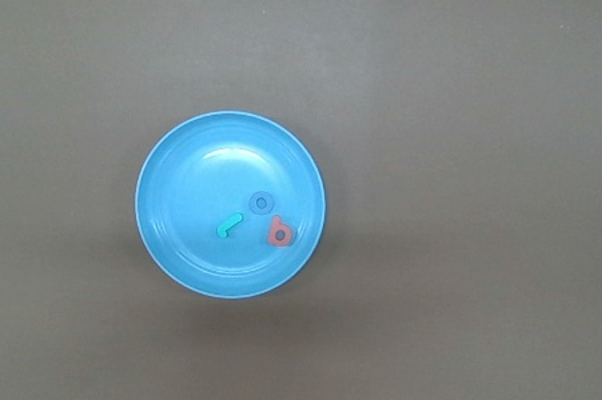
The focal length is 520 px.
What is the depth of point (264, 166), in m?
0.550
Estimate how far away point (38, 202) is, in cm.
56.1
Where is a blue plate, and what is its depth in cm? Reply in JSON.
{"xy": [230, 190], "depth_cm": 55.5}
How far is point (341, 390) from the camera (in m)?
0.599
